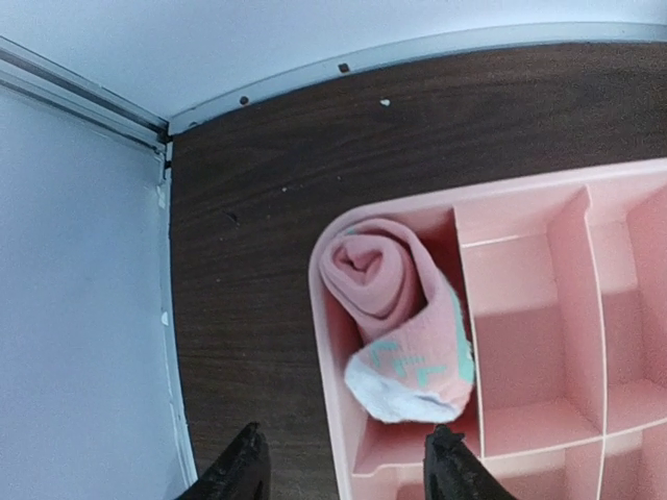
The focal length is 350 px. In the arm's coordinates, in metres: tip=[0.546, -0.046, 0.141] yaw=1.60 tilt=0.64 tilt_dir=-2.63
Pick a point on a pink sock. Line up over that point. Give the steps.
Pink sock: at (411, 372)
Going straight down, the gripper lands at: (381, 404)
Offset right in the picture ≈ 0.014 m
Offset up in the picture ≈ 0.018 m
Picture right, in the arm's axes = (cos(yaw), sin(yaw)) = (cos(1.60), sin(1.60)) = (-0.029, 1.000)
Picture up, in the arm's axes = (-sin(yaw), cos(yaw)) = (-1.000, -0.029)
Move = offset right × picture right + offset up × picture up = 0.014 × (-0.029, 1.000) + 0.018 × (-1.000, -0.029) = (-0.018, 0.013) m
New position = tip + move = (0.546, -0.046) + (-0.018, 0.013) = (0.528, -0.033) m
Length of the move = √((-0.018)² + 0.013²) = 0.022 m
Lined up to begin with (within 0.02 m)? 0.022 ≥ 0.02, so no
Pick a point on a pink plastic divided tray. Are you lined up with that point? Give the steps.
Pink plastic divided tray: at (554, 257)
Going straight down, the gripper lands at: (381, 404)
Offset right in the picture ≈ 0.089 m
Offset up in the picture ≈ 0.067 m
Picture right, in the arm's axes = (cos(yaw), sin(yaw)) = (cos(1.60), sin(1.60)) = (-0.029, 1.000)
Picture up, in the arm's axes = (-sin(yaw), cos(yaw)) = (-1.000, -0.029)
Move = offset right × picture right + offset up × picture up = 0.089 × (-0.029, 1.000) + 0.067 × (-1.000, -0.029) = (-0.070, 0.087) m
New position = tip + move = (0.546, -0.046) + (-0.070, 0.087) = (0.476, 0.041) m
Length of the move = √((-0.070)² + 0.087²) = 0.112 m
Lined up (within 0.02 m)? 0.112 ≥ 0.02, so no
